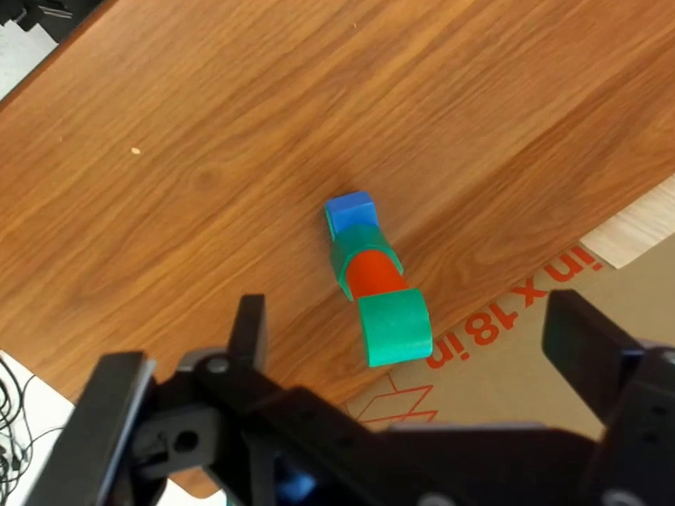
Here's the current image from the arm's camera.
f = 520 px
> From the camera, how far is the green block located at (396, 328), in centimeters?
23.7
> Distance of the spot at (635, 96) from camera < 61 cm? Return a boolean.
true
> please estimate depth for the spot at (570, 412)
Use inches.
13.9
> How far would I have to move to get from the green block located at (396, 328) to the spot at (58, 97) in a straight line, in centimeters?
26.3
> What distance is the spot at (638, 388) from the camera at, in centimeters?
10.1
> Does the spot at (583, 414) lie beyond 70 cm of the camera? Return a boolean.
false
